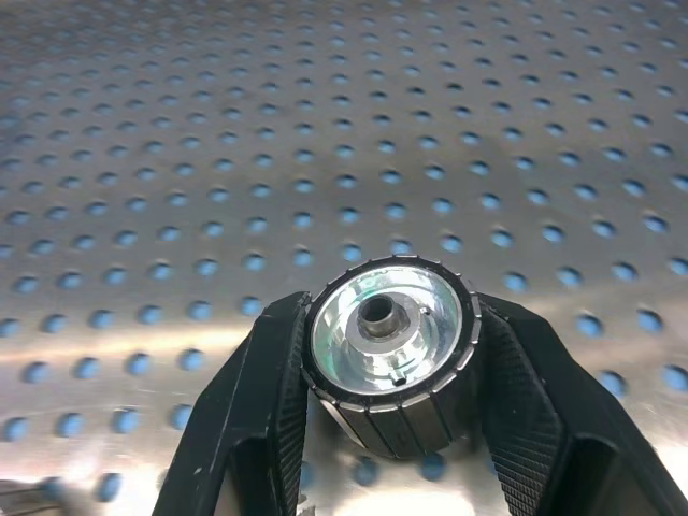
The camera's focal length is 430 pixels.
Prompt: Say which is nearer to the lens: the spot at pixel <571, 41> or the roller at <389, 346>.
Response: The roller at <389, 346>.

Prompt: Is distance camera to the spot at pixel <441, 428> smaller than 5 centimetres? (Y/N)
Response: N.

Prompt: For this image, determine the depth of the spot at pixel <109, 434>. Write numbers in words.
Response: Eleven centimetres.

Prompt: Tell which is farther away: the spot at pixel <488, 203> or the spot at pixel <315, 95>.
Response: The spot at pixel <315, 95>.

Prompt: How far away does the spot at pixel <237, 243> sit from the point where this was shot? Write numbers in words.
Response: Fifteen centimetres.

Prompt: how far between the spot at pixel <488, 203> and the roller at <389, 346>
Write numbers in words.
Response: Eight centimetres.

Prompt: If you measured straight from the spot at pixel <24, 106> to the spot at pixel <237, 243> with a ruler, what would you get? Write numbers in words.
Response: Sixteen centimetres.

